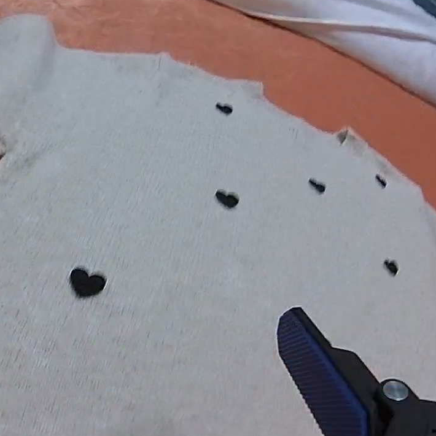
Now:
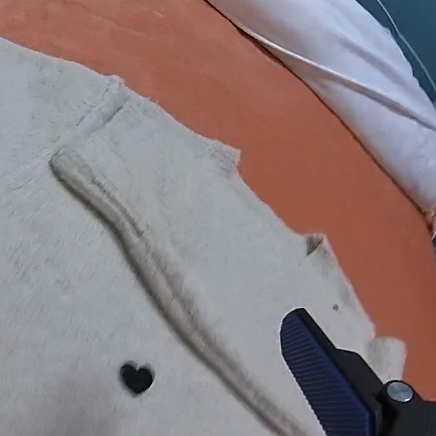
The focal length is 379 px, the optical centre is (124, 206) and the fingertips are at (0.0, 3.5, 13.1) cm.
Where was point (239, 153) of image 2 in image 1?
[262, 85]
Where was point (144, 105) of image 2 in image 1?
[187, 68]
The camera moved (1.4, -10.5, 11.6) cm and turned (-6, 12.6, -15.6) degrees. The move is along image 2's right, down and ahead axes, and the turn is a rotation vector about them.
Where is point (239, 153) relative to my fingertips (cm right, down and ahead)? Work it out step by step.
In image 1: (262, 85)
Lens distortion: too large to triangulate
Depth by eye ~ 32.5 cm
Right of the camera ~ 10.2 cm
Down from the camera ~ -4.7 cm
Offset = (right, down, depth) - fingertips = (10.2, -4.7, 32.5) - (0.0, 3.5, 13.1) = (10.2, -8.2, 19.4) cm
Between the fingers? no
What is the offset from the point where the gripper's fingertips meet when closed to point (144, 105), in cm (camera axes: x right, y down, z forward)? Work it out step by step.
In image 1: (187, 68)
Lens distortion: too large to triangulate
Depth by eye ~ 28.5 cm
Right of the camera ~ 1.5 cm
Down from the camera ~ -7.8 cm
Offset = (right, down, depth) - fingertips = (1.5, -7.8, 28.5) - (0.0, 3.5, 13.1) = (1.5, -11.3, 15.4) cm
Between the fingers? no
